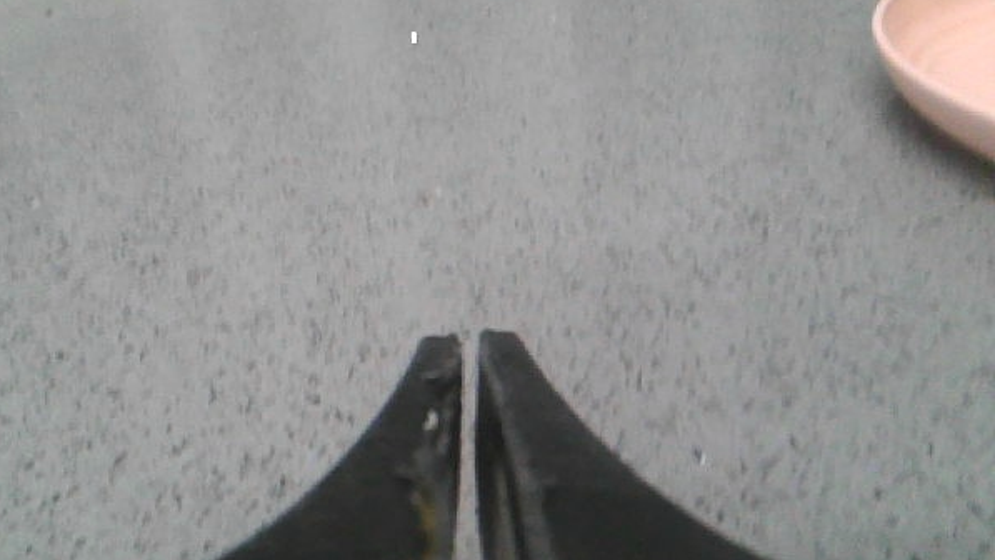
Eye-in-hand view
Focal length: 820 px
[request] How far ahead of the fingertips is the pink plate at (934, 22), measured along the gripper's pointing direction, in inches? Return JSON.
[reply] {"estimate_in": 9.0}
[request] Quick one: in the hand's frame, is the pink plate at (934, 22) up or down from the tool line, and how far, in inches? Return JSON. Count up as positive.
[reply] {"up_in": 0.9}
[request] Give the lateral move that would center the gripper on the pink plate at (934, 22). Answer in inches. Return JSON. Use signs: + is right.
[reply] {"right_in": 7.4}
